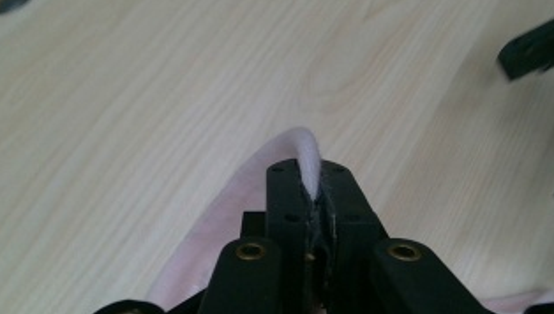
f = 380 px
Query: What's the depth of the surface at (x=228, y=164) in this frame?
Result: 22.7 centimetres
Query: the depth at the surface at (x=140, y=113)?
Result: 24.7 centimetres
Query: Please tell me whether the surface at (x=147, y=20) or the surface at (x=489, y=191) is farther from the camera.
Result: The surface at (x=147, y=20)
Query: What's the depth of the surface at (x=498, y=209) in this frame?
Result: 20.5 centimetres
